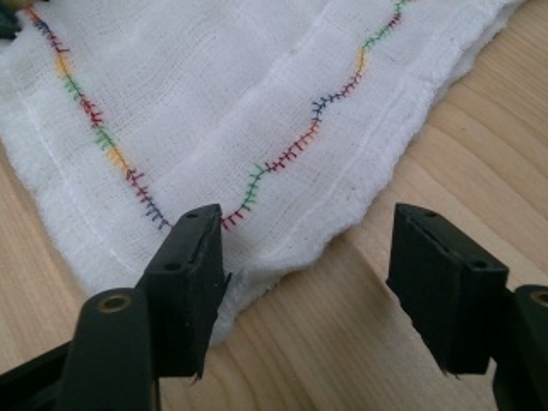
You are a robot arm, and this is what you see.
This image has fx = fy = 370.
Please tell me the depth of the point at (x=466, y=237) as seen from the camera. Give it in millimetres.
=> 77 millimetres
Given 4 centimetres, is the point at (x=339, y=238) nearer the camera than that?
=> no
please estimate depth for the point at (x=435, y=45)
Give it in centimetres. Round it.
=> 15 centimetres
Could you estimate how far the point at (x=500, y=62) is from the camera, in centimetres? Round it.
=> 15 centimetres
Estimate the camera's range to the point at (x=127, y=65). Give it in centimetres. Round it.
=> 13 centimetres
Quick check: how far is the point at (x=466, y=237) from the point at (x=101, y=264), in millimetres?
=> 86 millimetres
